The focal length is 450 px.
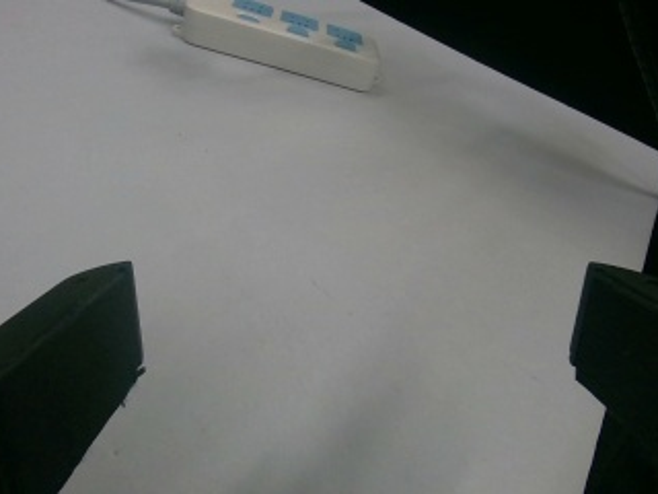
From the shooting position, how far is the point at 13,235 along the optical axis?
0.177 m

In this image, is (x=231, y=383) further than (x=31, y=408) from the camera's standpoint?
Yes

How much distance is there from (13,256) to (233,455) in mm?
117

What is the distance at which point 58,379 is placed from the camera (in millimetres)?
65

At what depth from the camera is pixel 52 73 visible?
10.80 inches

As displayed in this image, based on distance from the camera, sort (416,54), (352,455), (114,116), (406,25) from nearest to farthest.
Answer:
(352,455) → (114,116) → (416,54) → (406,25)

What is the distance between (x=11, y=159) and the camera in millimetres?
208

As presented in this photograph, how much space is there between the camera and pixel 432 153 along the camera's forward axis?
345 millimetres

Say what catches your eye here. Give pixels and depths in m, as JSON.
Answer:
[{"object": "strip", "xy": [278, 38], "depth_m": 0.358}]

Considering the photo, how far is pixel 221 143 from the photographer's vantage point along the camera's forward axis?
27.0 centimetres

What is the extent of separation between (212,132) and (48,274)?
0.141 meters

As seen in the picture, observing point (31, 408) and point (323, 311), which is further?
point (323, 311)

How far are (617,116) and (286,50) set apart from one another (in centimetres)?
43.2

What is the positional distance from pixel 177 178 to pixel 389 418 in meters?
0.159

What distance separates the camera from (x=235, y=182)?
24.6cm

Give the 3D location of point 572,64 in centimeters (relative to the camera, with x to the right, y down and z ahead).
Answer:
(30.1, -22.5, 55.8)

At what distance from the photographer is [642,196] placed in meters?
0.408

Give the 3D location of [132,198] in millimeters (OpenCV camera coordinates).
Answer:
(-96, -23, 213)
